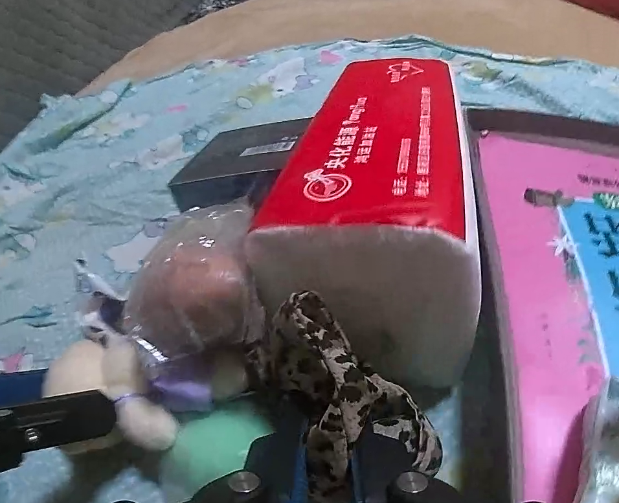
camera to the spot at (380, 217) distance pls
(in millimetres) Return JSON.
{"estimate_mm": 115}
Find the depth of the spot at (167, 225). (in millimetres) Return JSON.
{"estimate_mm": 297}
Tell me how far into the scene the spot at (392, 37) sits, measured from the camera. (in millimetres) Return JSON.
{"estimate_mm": 530}
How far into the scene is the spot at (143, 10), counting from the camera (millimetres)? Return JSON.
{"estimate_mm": 990}
